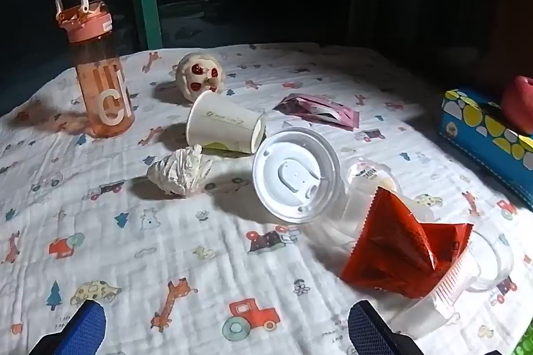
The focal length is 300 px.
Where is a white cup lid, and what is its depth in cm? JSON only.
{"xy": [296, 173], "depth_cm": 29.5}
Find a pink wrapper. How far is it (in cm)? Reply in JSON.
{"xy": [310, 107], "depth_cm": 42.1}
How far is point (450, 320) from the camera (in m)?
0.196
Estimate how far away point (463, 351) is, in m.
0.174
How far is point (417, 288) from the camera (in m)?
0.195
